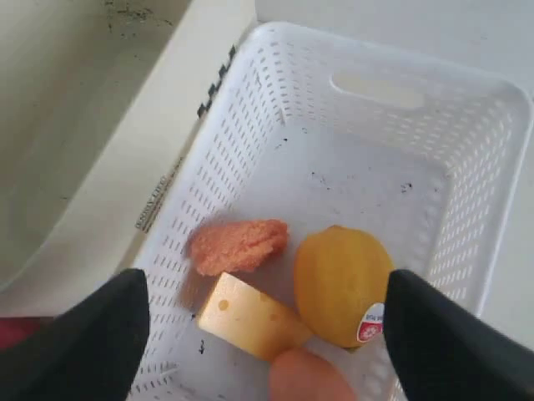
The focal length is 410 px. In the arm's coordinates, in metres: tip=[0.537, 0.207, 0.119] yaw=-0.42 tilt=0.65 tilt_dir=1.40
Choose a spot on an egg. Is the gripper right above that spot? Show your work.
Egg: pixel (301, 376)
Where the gripper would land: (296, 297)
Offset right in the picture ≈ 0.002 m
Offset up in the picture ≈ -0.039 m
Picture right, in the arm's axes = (cos(yaw), sin(yaw)) = (cos(-0.42), sin(-0.42)) = (0.913, -0.408)
Picture up, in the arm's axes = (-sin(yaw), cos(yaw)) = (0.408, 0.913)
Move = offset right * picture right + offset up * picture up = 0.002 * (0.913, -0.408) + (-0.039) * (0.408, 0.913) = (-0.014, -0.036) m
Goal = tip + move = (0.537, 0.207) + (-0.014, -0.036) = (0.523, 0.171) m
Distance to move = sqrt((-0.014)^2 + (-0.036)^2) = 0.039 m
Lined up (within 0.02 m)? 0.039 >= 0.02, so no
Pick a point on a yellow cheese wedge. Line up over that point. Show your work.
Yellow cheese wedge: pixel (238, 313)
Where the gripper would land: (296, 297)
Offset right in the picture ≈ -0.032 m
Offset up in the picture ≈ -0.009 m
Picture right, in the arm's axes = (cos(yaw), sin(yaw)) = (cos(-0.42), sin(-0.42)) = (0.913, -0.408)
Picture up, in the arm's axes = (-sin(yaw), cos(yaw)) = (0.408, 0.913)
Move = offset right * picture right + offset up * picture up = -0.032 * (0.913, -0.408) + (-0.009) * (0.408, 0.913) = (-0.033, 0.005) m
Goal = tip + move = (0.537, 0.207) + (-0.033, 0.005) = (0.504, 0.212) m
Distance to move = sqrt((-0.033)^2 + 0.005^2) = 0.033 m
Lined up before the move (within 0.02 m)? 0.033 >= 0.02, so no
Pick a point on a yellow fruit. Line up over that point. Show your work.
Yellow fruit: pixel (344, 266)
Where the gripper would land: (296, 297)
Offset right in the picture ≈ 0.026 m
Offset up in the picture ≈ 0.016 m
Picture right, in the arm's axes = (cos(yaw), sin(yaw)) = (cos(-0.42), sin(-0.42)) = (0.913, -0.408)
Picture up, in the arm's axes = (-sin(yaw), cos(yaw)) = (0.408, 0.913)
Move = offset right * picture right + offset up * picture up = 0.026 * (0.913, -0.408) + 0.016 * (0.408, 0.913) = (0.030, 0.004) m
Goal = tip + move = (0.537, 0.207) + (0.030, 0.004) = (0.567, 0.211) m
Distance to move = sqrt(0.030^2 + 0.004^2) = 0.030 m
Lined up before the move (within 0.02 m)? 0.030 >= 0.02, so no
